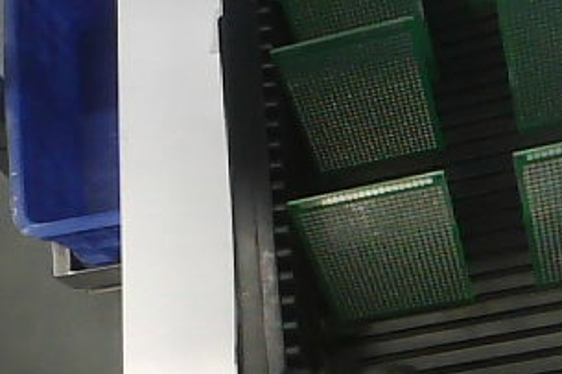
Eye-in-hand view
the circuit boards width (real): 5.8 cm.
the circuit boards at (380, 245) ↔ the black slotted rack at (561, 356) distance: 8.5 cm.
